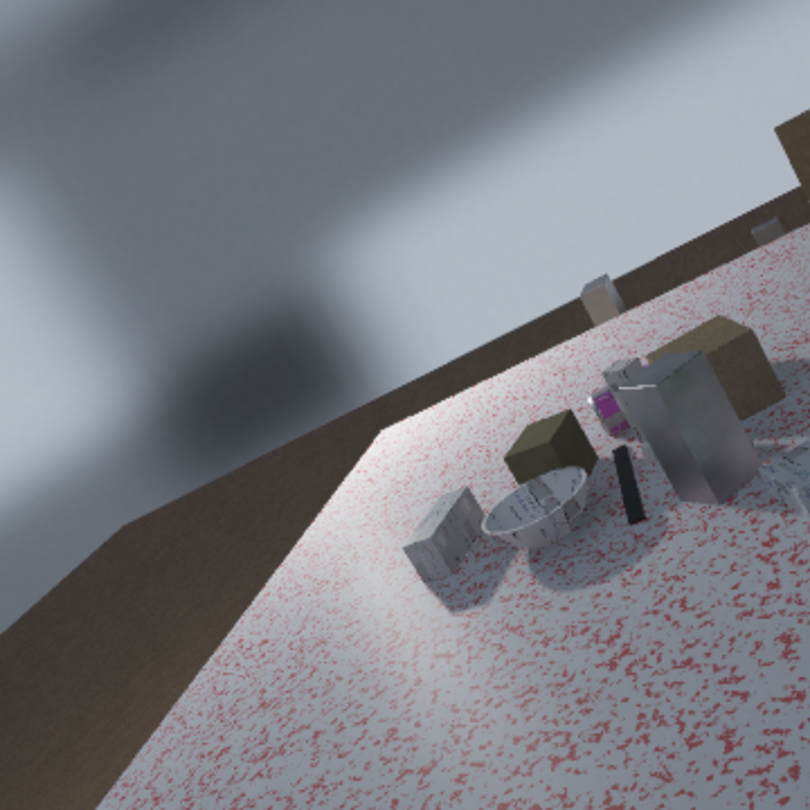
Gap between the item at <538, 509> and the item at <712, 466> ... 8.4 centimeters
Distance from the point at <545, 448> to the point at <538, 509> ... 6.2 centimeters
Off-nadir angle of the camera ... 79°
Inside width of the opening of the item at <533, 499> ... 10.6 centimeters
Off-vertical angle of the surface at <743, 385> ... 0°
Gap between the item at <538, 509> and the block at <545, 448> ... 1.4 centimeters
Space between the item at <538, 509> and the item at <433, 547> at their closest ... 5.2 centimeters
